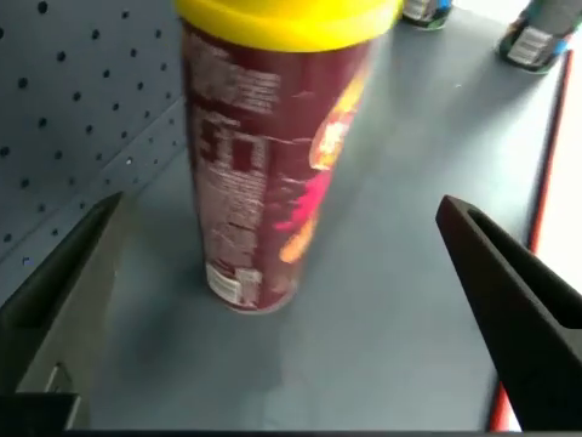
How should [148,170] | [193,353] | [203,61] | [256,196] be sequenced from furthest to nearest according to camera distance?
[148,170]
[193,353]
[256,196]
[203,61]

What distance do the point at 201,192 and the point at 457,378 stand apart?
0.663 feet

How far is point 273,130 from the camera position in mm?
135

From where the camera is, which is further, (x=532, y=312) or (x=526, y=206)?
(x=526, y=206)

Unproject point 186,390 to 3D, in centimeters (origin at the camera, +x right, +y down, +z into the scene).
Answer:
(-6.4, 10.4, 23.5)

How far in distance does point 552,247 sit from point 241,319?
257 millimetres

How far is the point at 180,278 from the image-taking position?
27.6 centimetres

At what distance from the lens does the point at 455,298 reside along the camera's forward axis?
0.294 meters

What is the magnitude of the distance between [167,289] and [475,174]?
281mm

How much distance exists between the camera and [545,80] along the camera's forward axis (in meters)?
0.466

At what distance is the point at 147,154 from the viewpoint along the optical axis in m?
0.301

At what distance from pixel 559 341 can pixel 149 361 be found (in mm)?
224

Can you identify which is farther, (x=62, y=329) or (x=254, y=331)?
(x=254, y=331)

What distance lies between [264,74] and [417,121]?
0.317 metres

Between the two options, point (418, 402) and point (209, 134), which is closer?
point (209, 134)

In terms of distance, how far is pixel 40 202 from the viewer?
8.84 inches

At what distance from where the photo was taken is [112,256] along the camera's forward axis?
0.342ft

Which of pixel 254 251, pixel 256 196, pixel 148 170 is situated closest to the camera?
pixel 256 196

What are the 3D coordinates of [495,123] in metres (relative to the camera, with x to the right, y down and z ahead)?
(0.200, -0.094, 0.412)

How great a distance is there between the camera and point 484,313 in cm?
10.7

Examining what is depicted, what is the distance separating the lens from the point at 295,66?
0.116m

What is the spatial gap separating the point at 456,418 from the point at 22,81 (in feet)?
1.001

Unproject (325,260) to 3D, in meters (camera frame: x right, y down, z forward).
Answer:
(0.025, 0.031, 0.299)
